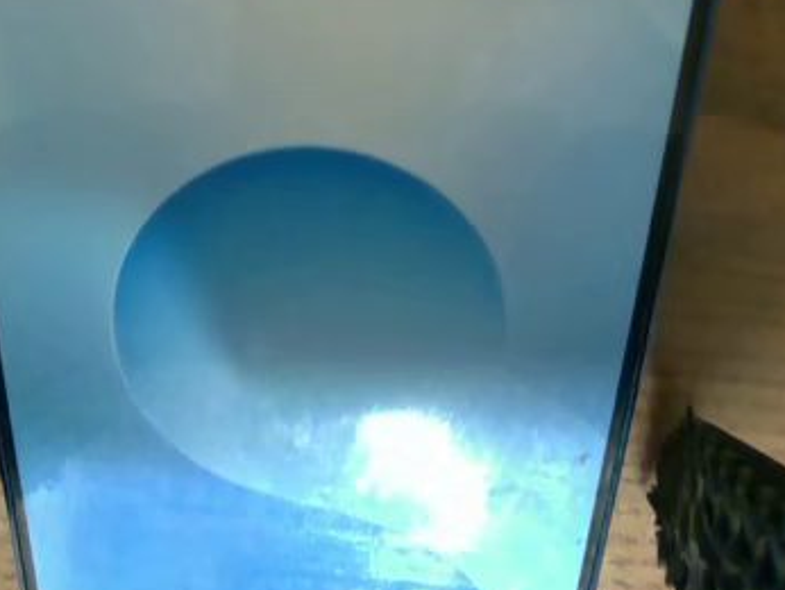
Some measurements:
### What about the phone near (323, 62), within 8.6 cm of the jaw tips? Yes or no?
Yes

